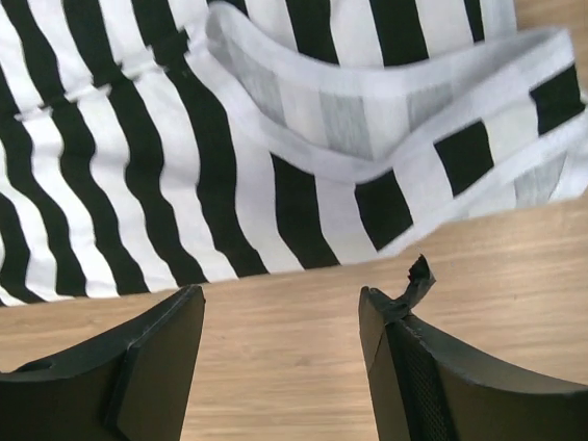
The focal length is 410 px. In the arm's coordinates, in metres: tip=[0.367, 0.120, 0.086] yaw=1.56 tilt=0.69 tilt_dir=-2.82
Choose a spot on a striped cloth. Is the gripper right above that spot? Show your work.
Striped cloth: at (147, 145)
Going straight down, the gripper lands at: (312, 258)
Offset right in the image ≈ -0.091 m
Offset up in the image ≈ 0.055 m
Image right, in the arm's axes = (cos(yaw), sin(yaw)) = (cos(1.56), sin(1.56)) = (0.011, 1.000)
Image up, in the arm's axes = (-sin(yaw), cos(yaw)) = (-1.000, 0.011)
Move = offset right × image right + offset up × image up = -0.091 × (0.011, 1.000) + 0.055 × (-1.000, 0.011) = (-0.056, -0.090) m
Target = tip + move = (0.367, 0.120) + (-0.056, -0.090) = (0.311, 0.030) m
Length of the move = √((-0.056)² + (-0.090)²) = 0.106 m
Lined up (within 0.02 m)? 0.106 ≥ 0.02, so no
